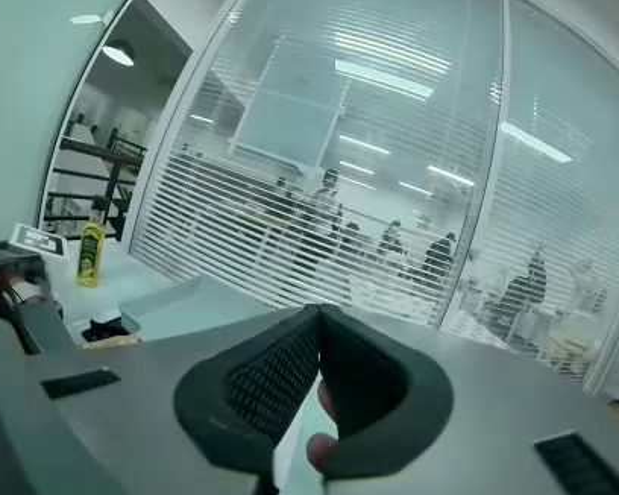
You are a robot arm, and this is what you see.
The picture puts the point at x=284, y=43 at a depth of 58.4 cm.
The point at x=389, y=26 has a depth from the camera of 51.8 cm.
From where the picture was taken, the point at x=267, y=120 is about 64.1 cm away.
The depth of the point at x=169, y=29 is 118.0 cm.
